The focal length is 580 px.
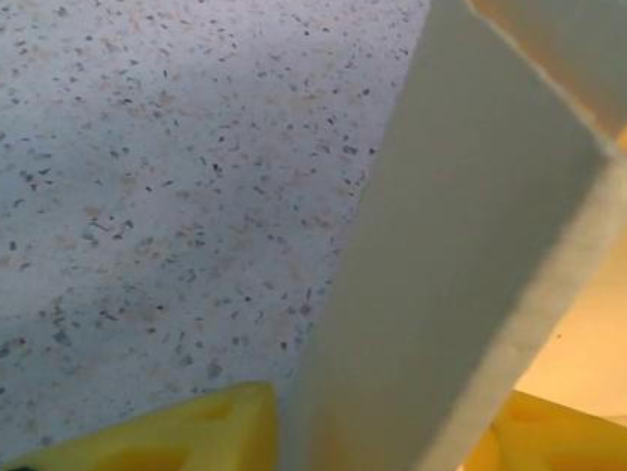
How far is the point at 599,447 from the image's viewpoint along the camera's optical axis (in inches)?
2.69

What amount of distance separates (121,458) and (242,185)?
109mm

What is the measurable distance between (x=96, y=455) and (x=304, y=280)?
9.8cm

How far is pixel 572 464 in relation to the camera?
0.069m

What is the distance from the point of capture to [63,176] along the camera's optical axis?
16.1cm

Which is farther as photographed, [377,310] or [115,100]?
[115,100]

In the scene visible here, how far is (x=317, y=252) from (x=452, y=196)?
0.365 ft

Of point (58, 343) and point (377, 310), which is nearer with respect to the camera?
point (377, 310)

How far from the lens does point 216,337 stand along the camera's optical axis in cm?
15.1

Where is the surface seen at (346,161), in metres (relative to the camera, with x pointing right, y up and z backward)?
(0.011, 0.024, -0.188)

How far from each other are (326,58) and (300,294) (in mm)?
93

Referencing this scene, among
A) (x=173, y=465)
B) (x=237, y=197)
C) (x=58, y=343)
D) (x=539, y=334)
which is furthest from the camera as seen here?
(x=237, y=197)

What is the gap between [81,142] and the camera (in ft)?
0.548

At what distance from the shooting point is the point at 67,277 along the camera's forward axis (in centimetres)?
14.9

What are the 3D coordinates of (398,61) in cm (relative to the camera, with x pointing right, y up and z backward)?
(3.3, 6.7, -21.8)

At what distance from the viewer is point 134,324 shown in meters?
0.148

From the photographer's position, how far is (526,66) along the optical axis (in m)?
0.050

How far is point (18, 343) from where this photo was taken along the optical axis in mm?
139

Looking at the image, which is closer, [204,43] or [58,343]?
[58,343]

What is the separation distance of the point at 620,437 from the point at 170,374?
4.09 inches

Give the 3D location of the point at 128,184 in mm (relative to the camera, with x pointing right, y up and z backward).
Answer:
(-51, 15, -165)

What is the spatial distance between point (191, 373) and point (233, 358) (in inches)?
0.42

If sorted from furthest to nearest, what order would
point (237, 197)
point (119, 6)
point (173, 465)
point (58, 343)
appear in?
point (119, 6)
point (237, 197)
point (58, 343)
point (173, 465)
